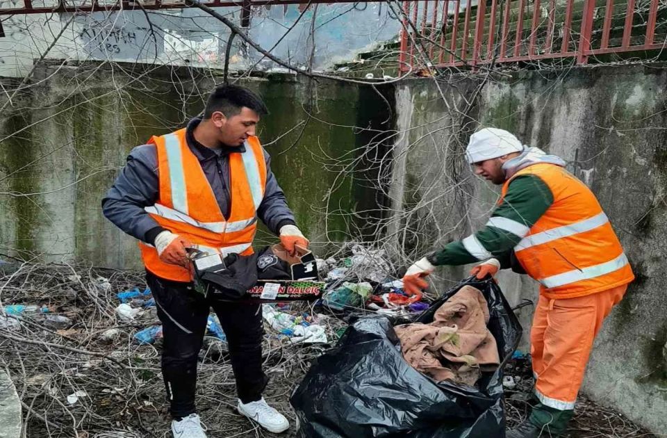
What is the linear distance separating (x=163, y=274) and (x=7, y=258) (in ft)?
10.2

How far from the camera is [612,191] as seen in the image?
278 cm

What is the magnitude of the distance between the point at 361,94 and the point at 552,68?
7.34 feet

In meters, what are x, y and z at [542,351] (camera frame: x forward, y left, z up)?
(2.68, -1.07, -0.68)

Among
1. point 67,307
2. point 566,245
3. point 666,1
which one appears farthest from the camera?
point 67,307

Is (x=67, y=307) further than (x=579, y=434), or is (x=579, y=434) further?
(x=67, y=307)

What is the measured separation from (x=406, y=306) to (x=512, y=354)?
6.07 ft

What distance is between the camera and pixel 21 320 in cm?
336

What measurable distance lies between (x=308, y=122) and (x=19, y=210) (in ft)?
8.77

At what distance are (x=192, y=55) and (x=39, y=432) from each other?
129 inches

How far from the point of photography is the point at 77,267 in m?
4.71

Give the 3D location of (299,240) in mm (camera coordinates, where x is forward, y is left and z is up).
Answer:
(2379, 156, -96)

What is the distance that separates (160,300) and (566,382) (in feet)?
6.22

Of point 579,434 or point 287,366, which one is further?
point 287,366

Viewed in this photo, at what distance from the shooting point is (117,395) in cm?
291

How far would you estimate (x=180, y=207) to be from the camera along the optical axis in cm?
222

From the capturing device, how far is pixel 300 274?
7.55 ft

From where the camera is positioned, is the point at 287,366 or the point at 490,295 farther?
the point at 287,366

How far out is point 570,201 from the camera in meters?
2.31

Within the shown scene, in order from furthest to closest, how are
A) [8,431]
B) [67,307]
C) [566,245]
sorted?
[67,307] → [566,245] → [8,431]

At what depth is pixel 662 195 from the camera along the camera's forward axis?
2.53 meters

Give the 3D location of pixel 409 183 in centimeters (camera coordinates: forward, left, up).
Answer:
(475, -69, 32)

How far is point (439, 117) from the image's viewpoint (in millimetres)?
4285
